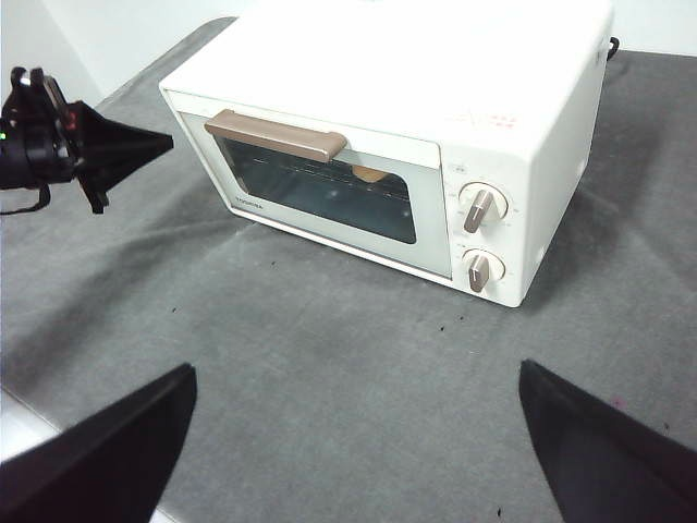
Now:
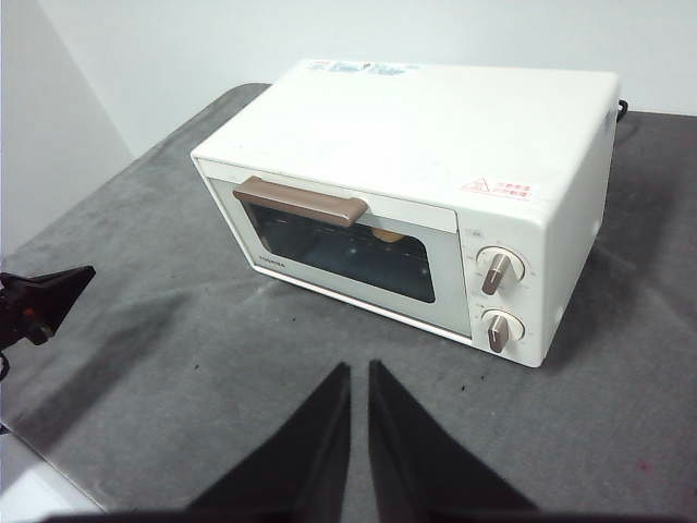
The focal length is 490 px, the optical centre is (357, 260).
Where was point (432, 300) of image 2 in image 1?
[414, 241]
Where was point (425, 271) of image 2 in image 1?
[407, 213]
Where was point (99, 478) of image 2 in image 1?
[76, 419]
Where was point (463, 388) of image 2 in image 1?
[442, 329]
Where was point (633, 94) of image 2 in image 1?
[624, 32]
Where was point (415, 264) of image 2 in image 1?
[397, 205]
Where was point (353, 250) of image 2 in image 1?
[334, 191]
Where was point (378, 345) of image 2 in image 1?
[358, 288]
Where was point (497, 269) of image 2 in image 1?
[479, 206]
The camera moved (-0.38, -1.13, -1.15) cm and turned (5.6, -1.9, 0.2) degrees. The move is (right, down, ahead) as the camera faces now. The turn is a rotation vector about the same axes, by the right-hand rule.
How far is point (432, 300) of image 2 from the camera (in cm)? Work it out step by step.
Same point in image 1: (414, 241)
Lens distortion: small
Corrected for the turn = (414, 241) rotated by (-5.6, 1.9, -0.2) degrees = (431, 289)
Parallax in y = 289 − 300 = -11 px
Pixels from centre = 289 − 260 = 29 px
Depth = (focal length × move down − pixels from centre × move ahead) ÷ parallax = (490 × (-1.13) − 29 × (-1.15)) ÷ (-11) = (-553.7 − (-33.35)) ÷ (-11) = -520.35 ÷ (-11) = 47.3 cm
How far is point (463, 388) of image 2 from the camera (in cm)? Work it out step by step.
Same point in image 1: (442, 329)
Lens distortion: small
Corrected for the turn = (442, 329) rotated by (-5.6, 1.9, -0.2) degrees = (461, 379)
Parallax in y = 379 − 388 = -9 px, too small to triangulate
Estimated depth ≈ 47.9 cm
